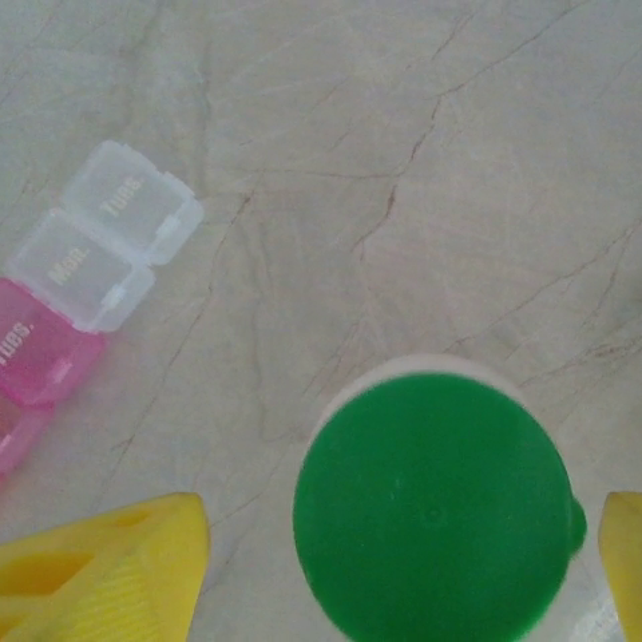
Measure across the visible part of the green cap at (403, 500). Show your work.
Actual size ~ 3.9 cm
Edges: (294, 500), (575, 500)
Size in the image = 575 - 294 = 281 px
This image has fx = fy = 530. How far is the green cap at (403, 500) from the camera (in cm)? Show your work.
Distance from the camera = focal length * actual size / size in the image = 530 * 3.9 / 281 = 7.4 cm
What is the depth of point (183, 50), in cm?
20.8
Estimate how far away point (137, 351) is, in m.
0.189
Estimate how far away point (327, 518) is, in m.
0.072
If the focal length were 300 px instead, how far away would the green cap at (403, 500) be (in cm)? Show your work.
Distance from the camera = focal length * actual size / size in the image = 300 * 3.9 / 281 = 4.2 cm
